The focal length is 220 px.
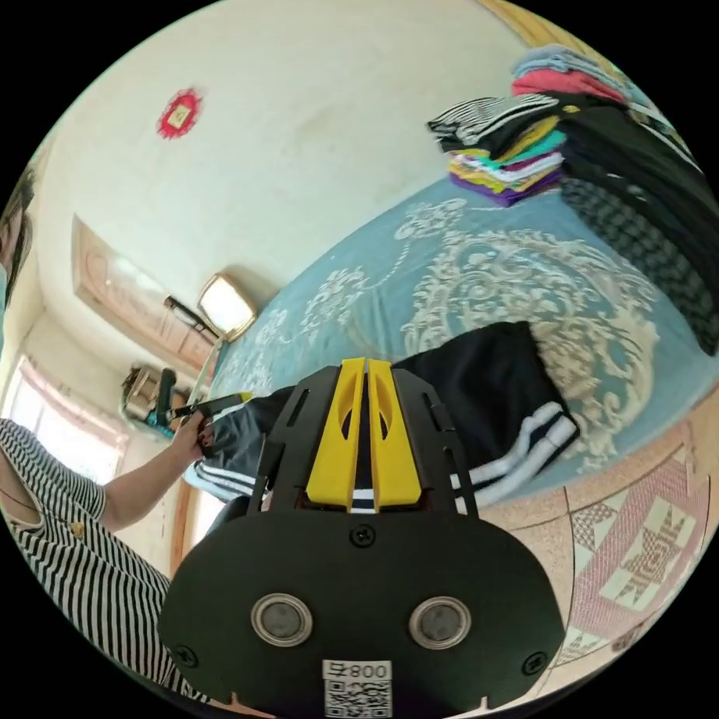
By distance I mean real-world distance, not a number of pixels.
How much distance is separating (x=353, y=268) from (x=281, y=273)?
591 mm

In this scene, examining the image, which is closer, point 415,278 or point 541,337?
point 541,337

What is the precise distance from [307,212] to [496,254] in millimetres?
855

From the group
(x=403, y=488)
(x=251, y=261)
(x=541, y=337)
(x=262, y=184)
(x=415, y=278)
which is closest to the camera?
(x=403, y=488)

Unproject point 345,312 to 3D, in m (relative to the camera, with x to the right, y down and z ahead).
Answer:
(-0.036, -0.124, 0.568)

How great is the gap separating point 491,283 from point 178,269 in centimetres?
158.2

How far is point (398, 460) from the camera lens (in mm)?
68

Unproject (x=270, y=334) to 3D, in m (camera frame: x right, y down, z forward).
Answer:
(-0.384, -0.107, 0.893)

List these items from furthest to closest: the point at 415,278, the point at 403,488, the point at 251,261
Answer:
the point at 251,261, the point at 415,278, the point at 403,488

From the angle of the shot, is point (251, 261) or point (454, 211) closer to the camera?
point (454, 211)

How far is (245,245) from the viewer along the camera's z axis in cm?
95.8

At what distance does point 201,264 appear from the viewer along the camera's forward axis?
101.5cm

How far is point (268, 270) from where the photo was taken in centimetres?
107.8

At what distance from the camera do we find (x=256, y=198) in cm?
78.3

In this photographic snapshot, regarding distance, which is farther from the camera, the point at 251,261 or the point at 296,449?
the point at 251,261

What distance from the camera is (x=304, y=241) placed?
96.6cm

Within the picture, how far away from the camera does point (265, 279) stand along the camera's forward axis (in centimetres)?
112.2

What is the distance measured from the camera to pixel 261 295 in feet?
3.966

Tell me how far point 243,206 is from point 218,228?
0.635 feet

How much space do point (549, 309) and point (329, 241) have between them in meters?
0.980

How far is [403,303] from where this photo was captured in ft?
1.432

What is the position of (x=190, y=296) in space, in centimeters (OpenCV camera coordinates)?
(-114.1, -43.1, 118.6)

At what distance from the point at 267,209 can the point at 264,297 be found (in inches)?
20.71
